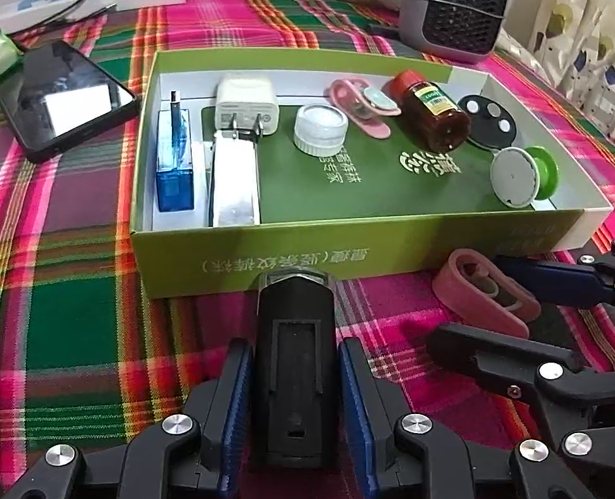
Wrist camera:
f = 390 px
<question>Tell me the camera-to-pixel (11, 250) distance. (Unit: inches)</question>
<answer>5.3</answer>
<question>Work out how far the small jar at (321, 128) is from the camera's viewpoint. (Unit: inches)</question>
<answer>7.5</answer>
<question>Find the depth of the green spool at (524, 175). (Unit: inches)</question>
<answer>7.4</answer>
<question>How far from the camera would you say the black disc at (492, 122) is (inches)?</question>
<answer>9.4</answer>
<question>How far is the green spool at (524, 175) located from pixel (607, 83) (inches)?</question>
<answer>32.4</answer>
